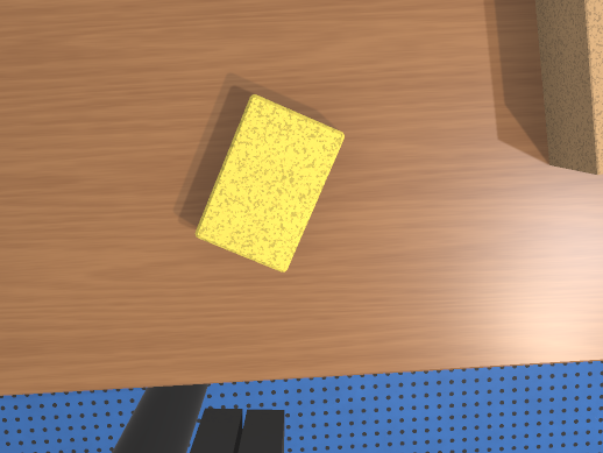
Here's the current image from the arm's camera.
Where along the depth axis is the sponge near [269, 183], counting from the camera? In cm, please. 38.8 centimeters
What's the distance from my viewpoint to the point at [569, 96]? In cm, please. 36.4 centimeters
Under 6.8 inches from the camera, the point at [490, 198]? nope
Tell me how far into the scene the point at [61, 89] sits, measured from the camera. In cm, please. 40.0 centimeters
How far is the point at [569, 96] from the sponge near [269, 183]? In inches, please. 7.6 inches
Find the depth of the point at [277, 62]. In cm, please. 39.8 centimeters
